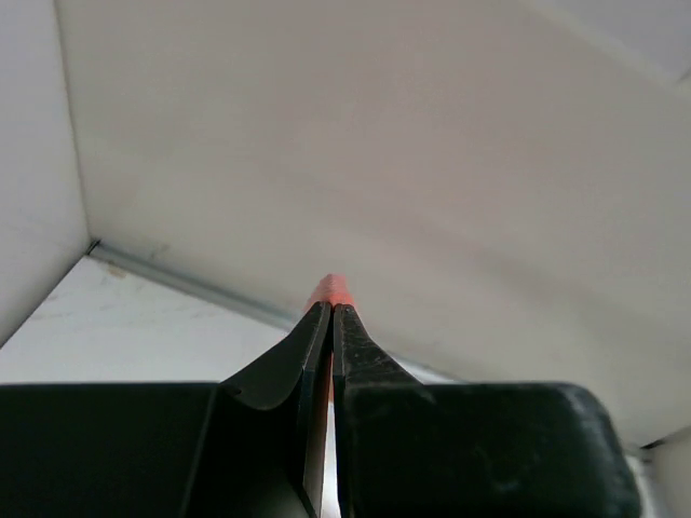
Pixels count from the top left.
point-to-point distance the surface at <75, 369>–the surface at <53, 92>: 35.2 centimetres.
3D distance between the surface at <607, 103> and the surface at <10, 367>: 77.3 centimetres.
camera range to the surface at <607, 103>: 44.0 centimetres.
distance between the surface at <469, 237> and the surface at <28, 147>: 55.9 centimetres.
